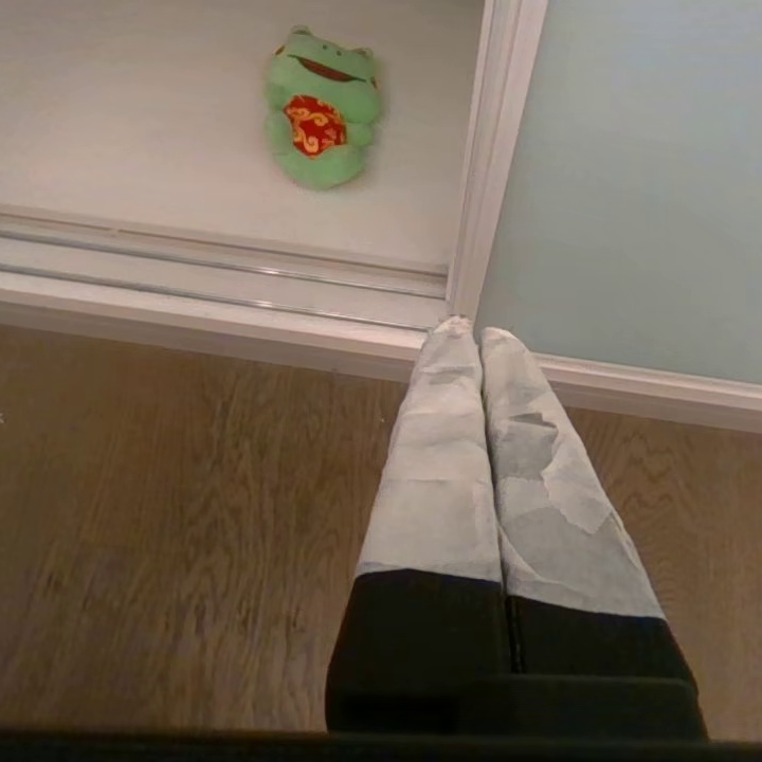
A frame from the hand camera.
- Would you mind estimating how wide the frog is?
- About 11.9 cm.
